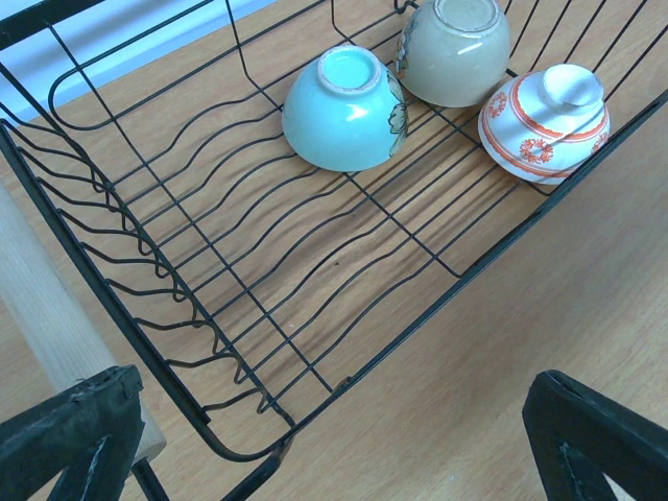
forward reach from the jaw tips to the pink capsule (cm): no pink capsule visible
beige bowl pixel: [455, 52]
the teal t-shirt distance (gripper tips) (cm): no teal t-shirt in view
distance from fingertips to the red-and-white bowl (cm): 32
